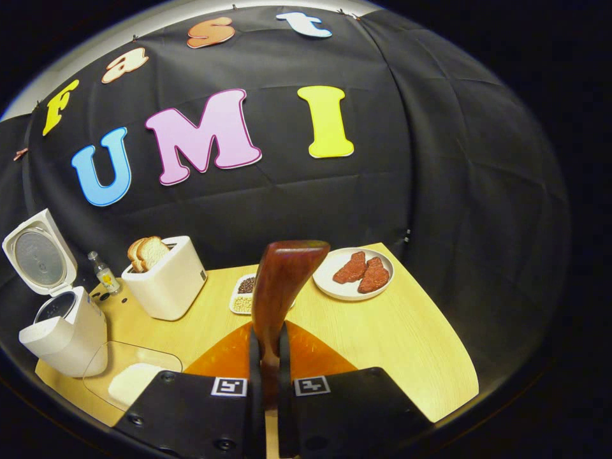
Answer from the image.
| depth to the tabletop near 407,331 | 303 millimeters |
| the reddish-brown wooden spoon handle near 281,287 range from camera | 89 millimeters |
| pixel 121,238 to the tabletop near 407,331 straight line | 980 millimeters |
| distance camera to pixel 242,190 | 609 millimeters |
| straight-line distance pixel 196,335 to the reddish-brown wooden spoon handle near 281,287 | 405 millimeters |
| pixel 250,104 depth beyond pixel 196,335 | 161 millimeters |
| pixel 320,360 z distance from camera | 84 millimeters |
